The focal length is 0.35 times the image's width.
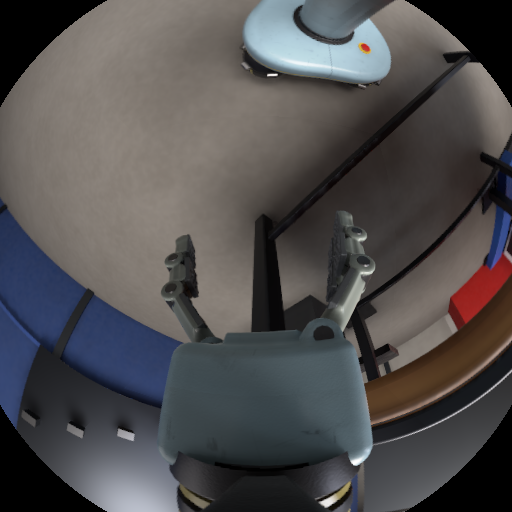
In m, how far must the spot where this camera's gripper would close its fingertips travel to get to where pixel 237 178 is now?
0.717

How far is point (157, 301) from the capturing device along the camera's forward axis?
1391mm

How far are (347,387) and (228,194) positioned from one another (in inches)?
34.05

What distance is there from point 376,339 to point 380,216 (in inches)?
83.56

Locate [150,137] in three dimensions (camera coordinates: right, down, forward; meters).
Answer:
(-0.501, -0.563, 0.612)

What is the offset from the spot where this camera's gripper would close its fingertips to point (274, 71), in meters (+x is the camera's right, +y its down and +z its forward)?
(0.059, -0.615, 0.228)

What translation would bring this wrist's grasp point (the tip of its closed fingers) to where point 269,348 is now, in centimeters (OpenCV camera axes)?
(0.0, 4.5, -9.3)

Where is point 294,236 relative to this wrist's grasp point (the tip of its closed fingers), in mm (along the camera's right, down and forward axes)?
(207, -92, 819)

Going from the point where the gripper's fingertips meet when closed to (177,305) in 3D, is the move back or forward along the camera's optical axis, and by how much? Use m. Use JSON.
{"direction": "back", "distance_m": 0.055}

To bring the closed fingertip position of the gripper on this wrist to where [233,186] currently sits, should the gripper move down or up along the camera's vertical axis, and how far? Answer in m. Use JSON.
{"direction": "up", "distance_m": 0.312}

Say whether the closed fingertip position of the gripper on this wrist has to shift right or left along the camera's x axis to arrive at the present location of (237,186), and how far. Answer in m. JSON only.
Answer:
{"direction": "left", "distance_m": 0.092}

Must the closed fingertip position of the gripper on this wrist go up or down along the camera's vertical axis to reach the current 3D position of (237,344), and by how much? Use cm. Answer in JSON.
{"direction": "down", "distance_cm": 4.6}

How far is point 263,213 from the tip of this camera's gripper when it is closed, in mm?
764

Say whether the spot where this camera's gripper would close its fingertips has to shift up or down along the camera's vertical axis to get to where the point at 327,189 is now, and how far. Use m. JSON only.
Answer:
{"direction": "up", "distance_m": 0.224}

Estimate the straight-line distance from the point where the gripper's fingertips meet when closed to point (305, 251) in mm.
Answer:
928

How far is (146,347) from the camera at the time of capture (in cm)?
157.3

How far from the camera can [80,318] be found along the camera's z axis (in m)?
1.165

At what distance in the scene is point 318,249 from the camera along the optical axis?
3.334 ft

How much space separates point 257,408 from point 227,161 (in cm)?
83.4

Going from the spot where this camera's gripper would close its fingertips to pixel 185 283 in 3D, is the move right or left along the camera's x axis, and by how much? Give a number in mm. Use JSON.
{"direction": "left", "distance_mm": 48}
